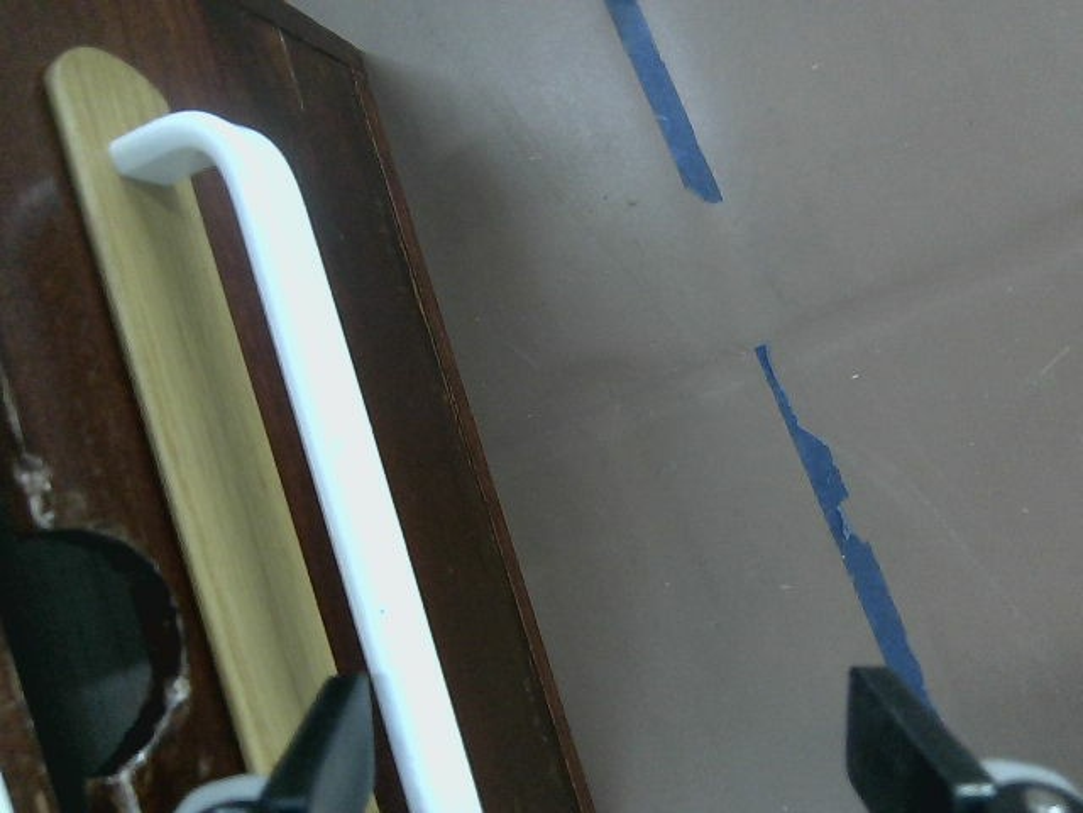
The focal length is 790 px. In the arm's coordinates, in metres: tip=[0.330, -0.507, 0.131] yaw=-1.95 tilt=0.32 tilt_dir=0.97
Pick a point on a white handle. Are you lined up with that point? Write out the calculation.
White handle: pixel (178, 144)
Going straight down, the gripper lands at: (692, 548)
Offset right in the image ~ -0.072 m
Offset up in the image ~ 0.109 m
Image right, in the arm's axes = (cos(yaw), sin(yaw)) = (cos(-1.95), sin(-1.95)) = (-0.370, -0.929)
Image up, in the arm's axes = (-sin(yaw), cos(yaw)) = (0.929, -0.370)
Move = offset right * image right + offset up * image up = -0.072 * (-0.370, -0.929) + 0.109 * (0.929, -0.370) = (0.128, 0.027) m
New position = tip + move = (0.330, -0.507) + (0.128, 0.027) = (0.458, -0.480) m
Distance to move = sqrt(0.128**2 + 0.027**2) = 0.131 m
Lined up (within 0.02 m)? 0.131 >= 0.02, so no
